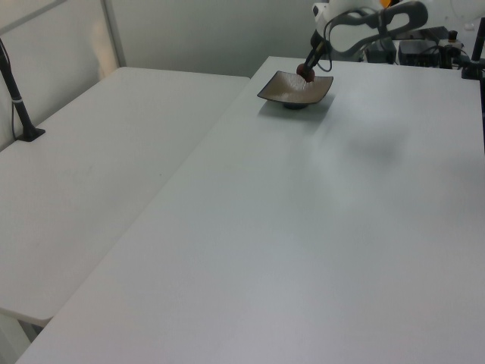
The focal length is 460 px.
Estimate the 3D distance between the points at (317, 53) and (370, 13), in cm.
22.0
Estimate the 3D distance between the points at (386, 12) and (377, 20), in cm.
2.9
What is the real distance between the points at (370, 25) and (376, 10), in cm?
11.4
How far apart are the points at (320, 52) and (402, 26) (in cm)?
33.0
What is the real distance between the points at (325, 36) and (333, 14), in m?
0.067
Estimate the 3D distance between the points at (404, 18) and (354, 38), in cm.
13.0
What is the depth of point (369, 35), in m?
1.110
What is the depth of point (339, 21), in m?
1.151
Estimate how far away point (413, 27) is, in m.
1.043
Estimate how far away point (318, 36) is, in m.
1.319
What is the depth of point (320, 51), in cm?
135.0
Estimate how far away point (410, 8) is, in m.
1.025
